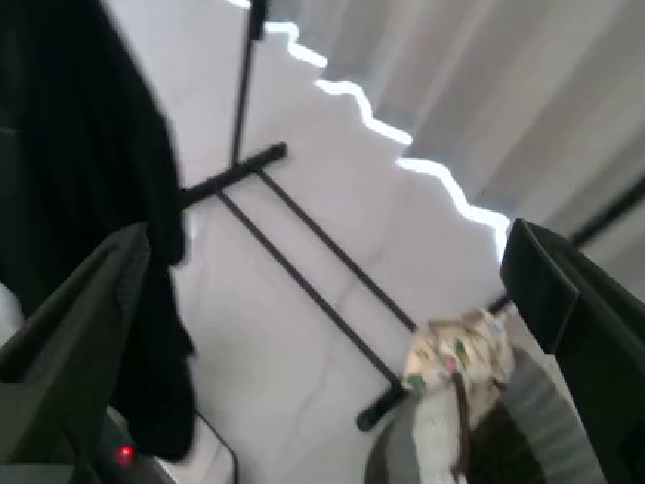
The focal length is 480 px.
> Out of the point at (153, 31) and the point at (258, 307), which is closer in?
the point at (258, 307)
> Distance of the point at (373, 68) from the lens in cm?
160 cm
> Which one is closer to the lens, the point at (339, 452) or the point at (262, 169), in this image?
the point at (339, 452)
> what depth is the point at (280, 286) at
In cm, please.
119 cm
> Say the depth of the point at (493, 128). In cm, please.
138 cm
